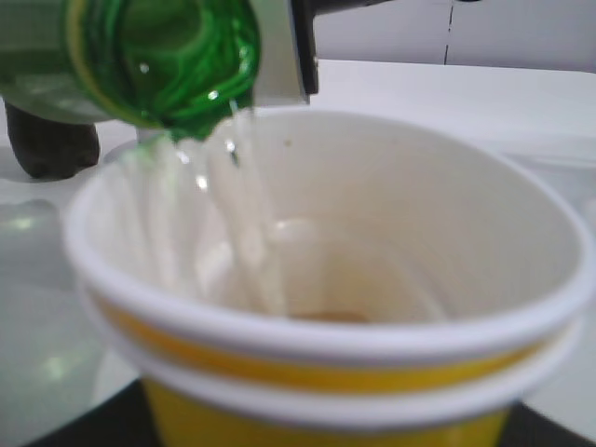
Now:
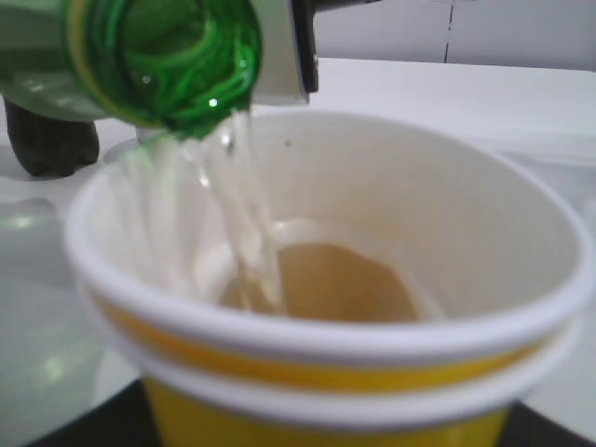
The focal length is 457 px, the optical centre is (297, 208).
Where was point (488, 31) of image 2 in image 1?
[487, 32]
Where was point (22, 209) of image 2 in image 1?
[23, 210]
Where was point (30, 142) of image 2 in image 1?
[31, 144]
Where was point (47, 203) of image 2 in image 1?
[48, 204]
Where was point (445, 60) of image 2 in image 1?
[445, 61]
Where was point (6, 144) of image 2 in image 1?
[7, 146]
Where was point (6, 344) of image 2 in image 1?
[7, 344]
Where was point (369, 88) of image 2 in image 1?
[369, 90]
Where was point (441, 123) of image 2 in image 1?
[441, 124]
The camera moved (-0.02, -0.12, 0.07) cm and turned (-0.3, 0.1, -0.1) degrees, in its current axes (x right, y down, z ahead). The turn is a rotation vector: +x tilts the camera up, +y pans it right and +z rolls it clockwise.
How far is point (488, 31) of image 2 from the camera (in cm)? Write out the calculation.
In image 1: (487, 32)
Lens distortion: small
With the camera's turn undone = (487, 32) rotated by (0.3, -0.1, 0.1) degrees = (487, 30)
Disparity in x = 487 - 488 = -1 px, too small to triangulate
Estimated depth ~ 56.1 cm
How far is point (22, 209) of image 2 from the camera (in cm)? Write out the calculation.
In image 1: (23, 210)
Lens distortion: small
With the camera's turn undone = (23, 210) rotated by (0.3, -0.1, 0.1) degrees = (22, 207)
Disparity in y = 207 - 209 = -2 px, too small to triangulate
Estimated depth ~ 30.3 cm
